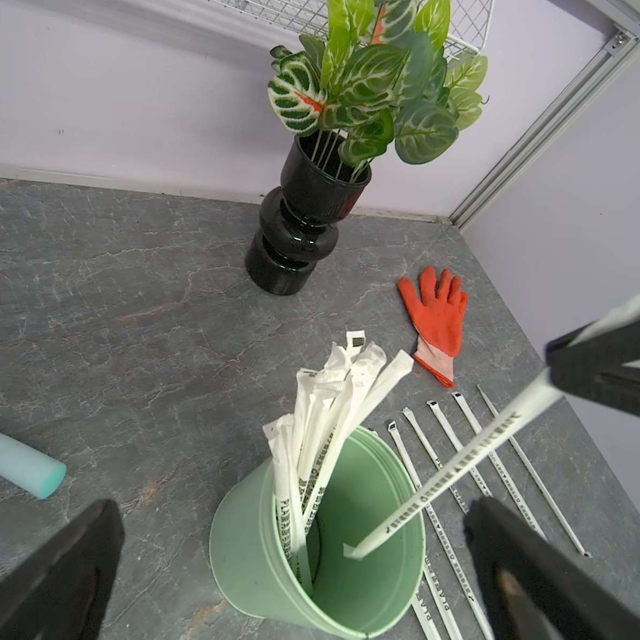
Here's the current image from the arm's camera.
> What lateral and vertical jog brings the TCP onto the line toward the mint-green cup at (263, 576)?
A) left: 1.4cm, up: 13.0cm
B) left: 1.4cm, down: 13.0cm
B)
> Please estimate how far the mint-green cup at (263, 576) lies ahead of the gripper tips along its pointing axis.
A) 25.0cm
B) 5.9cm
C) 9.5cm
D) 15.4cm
B)
